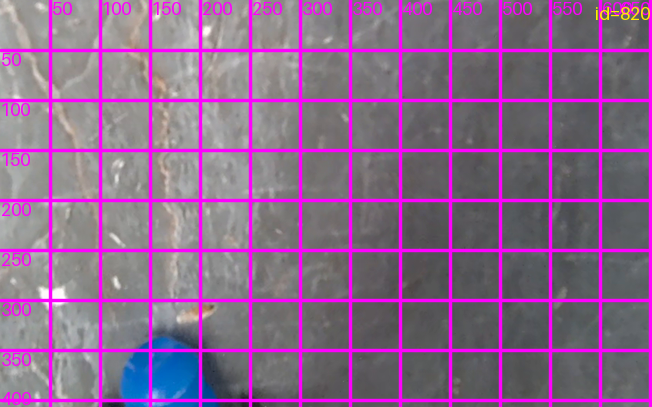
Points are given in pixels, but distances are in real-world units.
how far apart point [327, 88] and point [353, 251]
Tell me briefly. ~2.8 centimetres
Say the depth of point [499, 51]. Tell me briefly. Around 9.2 centimetres.
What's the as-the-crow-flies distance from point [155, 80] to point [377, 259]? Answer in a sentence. That's roughly 4.9 centimetres.
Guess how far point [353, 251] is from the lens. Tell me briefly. About 9.7 centimetres.
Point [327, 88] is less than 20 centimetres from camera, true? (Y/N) Y
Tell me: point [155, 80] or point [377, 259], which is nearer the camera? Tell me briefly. Going with point [155, 80].
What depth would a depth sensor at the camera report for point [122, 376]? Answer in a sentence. It's 9.1 centimetres away.
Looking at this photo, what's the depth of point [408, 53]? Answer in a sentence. I'd say 8.7 centimetres.
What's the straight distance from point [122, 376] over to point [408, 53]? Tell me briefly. Close to 7.1 centimetres.
